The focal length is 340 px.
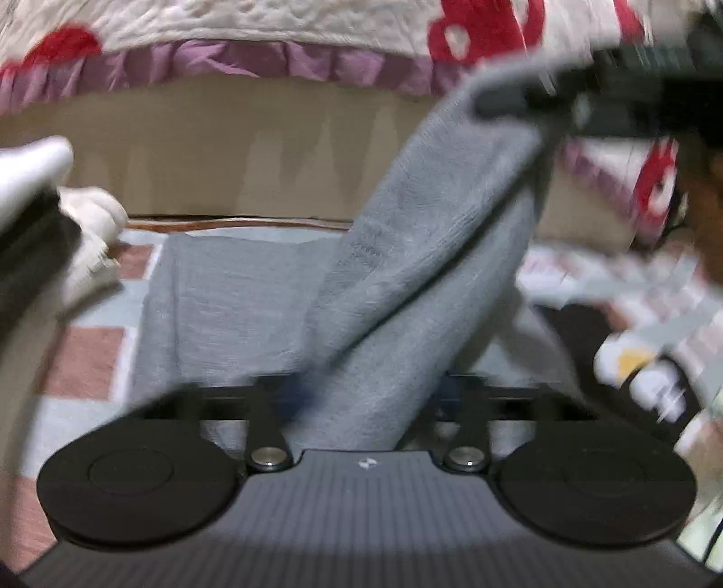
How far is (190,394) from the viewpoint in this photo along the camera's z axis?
8.3 centimetres

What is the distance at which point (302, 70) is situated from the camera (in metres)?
0.310

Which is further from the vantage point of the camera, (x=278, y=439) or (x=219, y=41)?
(x=219, y=41)

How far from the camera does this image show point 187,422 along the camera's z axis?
6.6 cm

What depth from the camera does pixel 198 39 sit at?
0.246 m

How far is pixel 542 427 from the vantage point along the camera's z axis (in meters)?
0.066

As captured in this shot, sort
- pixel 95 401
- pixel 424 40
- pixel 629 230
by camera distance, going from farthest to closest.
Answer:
pixel 629 230 > pixel 424 40 > pixel 95 401

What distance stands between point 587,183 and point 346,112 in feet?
1.498

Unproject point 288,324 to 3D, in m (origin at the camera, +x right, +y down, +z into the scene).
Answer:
(-0.054, 0.029, 0.229)

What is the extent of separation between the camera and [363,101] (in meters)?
0.360

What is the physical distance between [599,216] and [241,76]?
700mm

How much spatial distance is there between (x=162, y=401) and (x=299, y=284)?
0.188 metres

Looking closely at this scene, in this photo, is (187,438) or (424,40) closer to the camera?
(187,438)

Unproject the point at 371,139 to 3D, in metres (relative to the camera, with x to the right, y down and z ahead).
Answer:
(0.007, -0.176, 0.390)

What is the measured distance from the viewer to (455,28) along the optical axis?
0.313m

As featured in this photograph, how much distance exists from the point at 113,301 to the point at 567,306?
492mm

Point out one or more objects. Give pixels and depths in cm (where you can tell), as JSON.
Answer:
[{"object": "grey knitted garment", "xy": [406, 271]}, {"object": "checked mat", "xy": [85, 357], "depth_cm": 17.5}]

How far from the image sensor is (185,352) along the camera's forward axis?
18.2 cm
